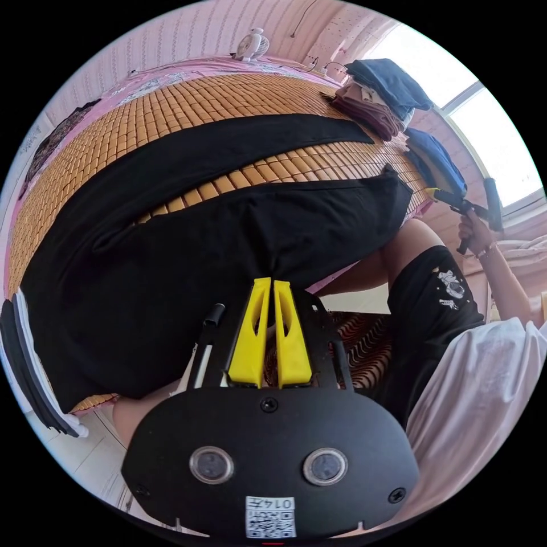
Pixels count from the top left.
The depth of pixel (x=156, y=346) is 157 mm.
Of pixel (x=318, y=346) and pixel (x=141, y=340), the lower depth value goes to pixel (x=318, y=346).
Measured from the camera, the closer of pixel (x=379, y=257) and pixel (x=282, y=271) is pixel (x=282, y=271).
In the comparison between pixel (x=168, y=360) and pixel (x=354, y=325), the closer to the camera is pixel (x=168, y=360).
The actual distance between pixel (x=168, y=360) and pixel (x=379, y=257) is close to 574 mm.
